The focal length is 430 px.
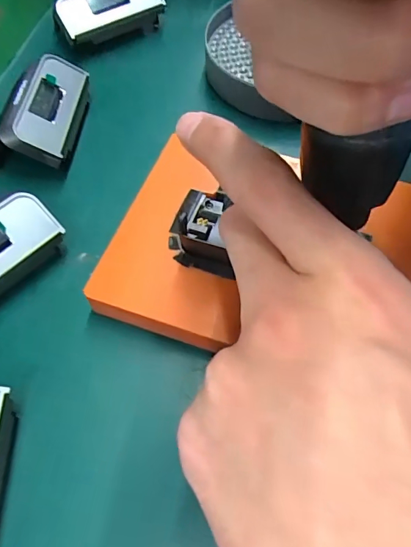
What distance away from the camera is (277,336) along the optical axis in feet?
0.37

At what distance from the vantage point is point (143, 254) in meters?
0.20

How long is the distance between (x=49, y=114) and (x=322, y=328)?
21.0 centimetres

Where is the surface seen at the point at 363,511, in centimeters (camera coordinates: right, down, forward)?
(3.2, 4.8, 8.7)

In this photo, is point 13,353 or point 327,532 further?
point 13,353

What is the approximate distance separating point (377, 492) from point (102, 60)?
0.32m

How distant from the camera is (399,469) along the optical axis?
8.9 centimetres

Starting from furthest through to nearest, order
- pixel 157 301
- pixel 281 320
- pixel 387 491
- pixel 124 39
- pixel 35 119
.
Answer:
pixel 124 39 > pixel 35 119 > pixel 157 301 > pixel 281 320 > pixel 387 491

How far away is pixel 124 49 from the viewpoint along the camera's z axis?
31.9 cm

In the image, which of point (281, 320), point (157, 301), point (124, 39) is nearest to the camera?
point (281, 320)

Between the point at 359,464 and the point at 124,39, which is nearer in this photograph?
the point at 359,464

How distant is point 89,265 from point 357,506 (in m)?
0.17

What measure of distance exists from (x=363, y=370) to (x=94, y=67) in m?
0.29

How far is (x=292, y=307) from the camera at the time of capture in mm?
114

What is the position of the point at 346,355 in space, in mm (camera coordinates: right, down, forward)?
(33, 19, 103)

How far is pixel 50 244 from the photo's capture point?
20.8 centimetres

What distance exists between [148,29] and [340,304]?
11.58 inches

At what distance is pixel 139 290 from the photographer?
0.19m

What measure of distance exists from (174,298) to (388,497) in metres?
0.12

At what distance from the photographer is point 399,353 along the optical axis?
0.329 ft

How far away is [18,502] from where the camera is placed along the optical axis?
0.524 ft

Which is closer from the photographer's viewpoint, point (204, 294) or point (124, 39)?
point (204, 294)

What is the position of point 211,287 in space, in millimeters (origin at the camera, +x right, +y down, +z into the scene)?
(3, 6, 190)
